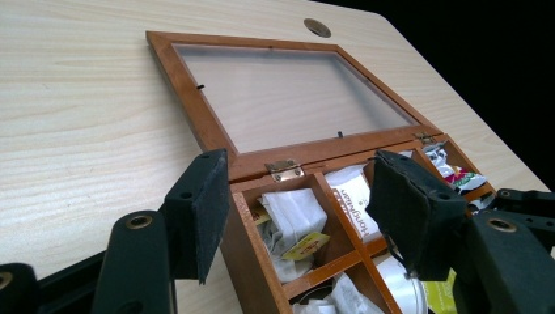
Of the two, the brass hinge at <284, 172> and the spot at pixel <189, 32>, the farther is the spot at pixel <189, 32>.
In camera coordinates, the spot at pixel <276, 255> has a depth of 17.3 centimeters.
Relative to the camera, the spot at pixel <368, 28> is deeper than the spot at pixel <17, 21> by 30.9 centimeters.
